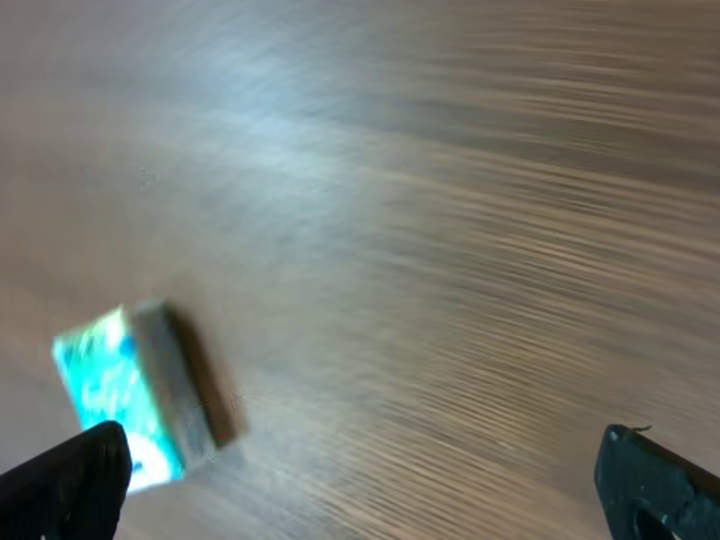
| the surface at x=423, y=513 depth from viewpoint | 7 in |
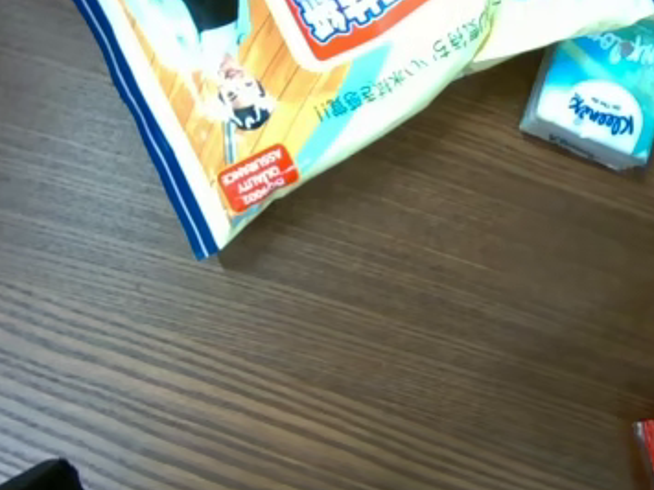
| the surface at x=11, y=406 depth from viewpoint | 10 in |
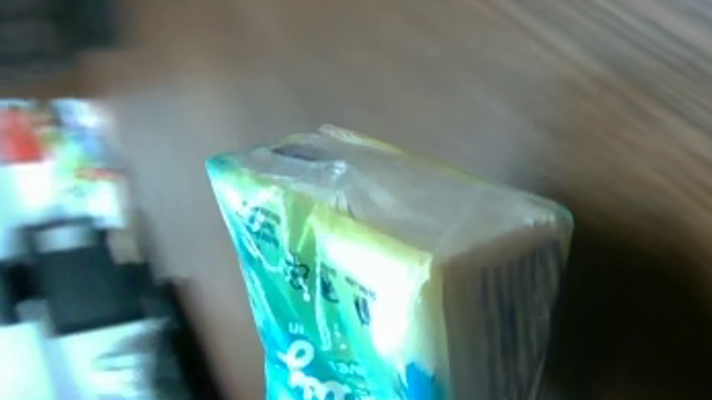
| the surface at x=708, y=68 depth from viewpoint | 3 in |
